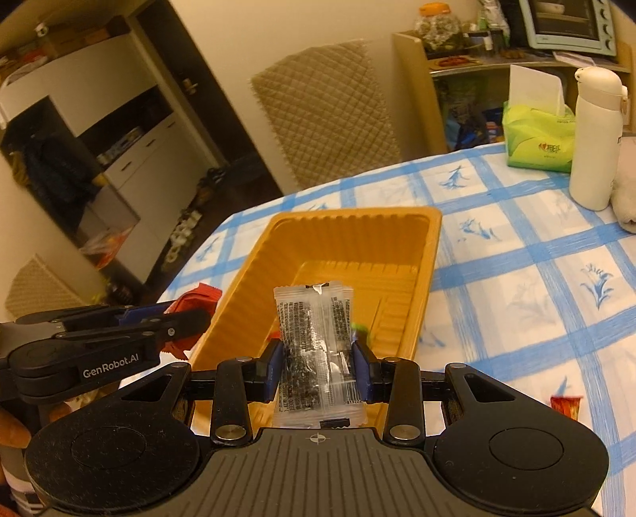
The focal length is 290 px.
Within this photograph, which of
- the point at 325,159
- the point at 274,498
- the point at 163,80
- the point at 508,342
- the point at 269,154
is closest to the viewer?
the point at 274,498

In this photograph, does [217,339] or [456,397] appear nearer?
[456,397]

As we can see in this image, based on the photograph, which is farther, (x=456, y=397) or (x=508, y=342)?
(x=508, y=342)

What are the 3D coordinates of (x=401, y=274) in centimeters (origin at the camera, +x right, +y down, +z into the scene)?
(9.5, 0.0, 32.7)

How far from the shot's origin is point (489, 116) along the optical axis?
2.878 feet

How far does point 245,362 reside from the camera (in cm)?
9.5

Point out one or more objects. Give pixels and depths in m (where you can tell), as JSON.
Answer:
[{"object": "tray", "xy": [429, 254], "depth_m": 0.249}, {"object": "red packet", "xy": [198, 296], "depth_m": 0.206}, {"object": "clear packet", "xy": [314, 342]}, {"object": "cloth", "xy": [516, 278], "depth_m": 0.263}]

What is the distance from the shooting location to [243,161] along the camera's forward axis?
114.11 inches

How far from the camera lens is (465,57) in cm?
64.7

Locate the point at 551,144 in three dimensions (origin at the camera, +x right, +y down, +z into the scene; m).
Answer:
(0.332, -0.186, 0.294)

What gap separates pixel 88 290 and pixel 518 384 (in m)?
2.369

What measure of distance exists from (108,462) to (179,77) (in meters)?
3.308

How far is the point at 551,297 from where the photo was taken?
23.2cm

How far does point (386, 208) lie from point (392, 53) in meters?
1.001

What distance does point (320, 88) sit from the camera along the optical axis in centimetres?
88.0

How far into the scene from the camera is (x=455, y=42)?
672mm

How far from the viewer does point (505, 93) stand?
0.901m

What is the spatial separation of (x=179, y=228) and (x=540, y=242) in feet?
8.056
